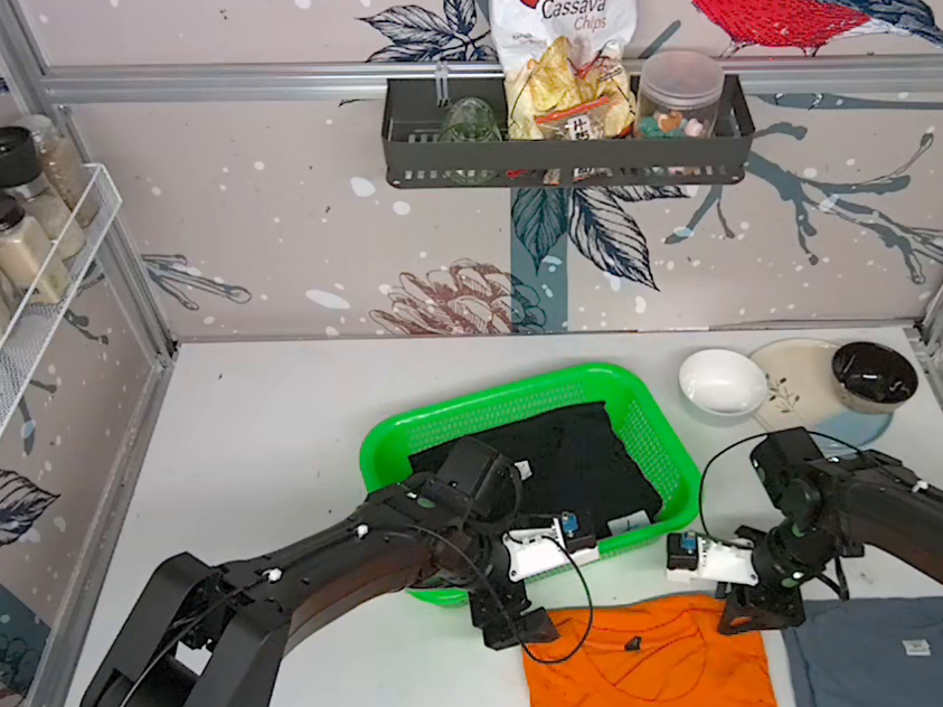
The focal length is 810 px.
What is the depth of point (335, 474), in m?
1.08
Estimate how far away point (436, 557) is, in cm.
67.3
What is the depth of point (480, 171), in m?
0.91
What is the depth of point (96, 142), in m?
1.02
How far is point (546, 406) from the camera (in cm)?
106.9
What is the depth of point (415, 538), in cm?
63.8
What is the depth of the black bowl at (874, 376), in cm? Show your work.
Real size ≈ 12.6 cm
Endpoints: (830, 376), (918, 376)
Apparent size = 918 - 830 = 88 px
Distance = focal length * real size / apparent size = 810 * 12.6 / 88 = 116.0 cm
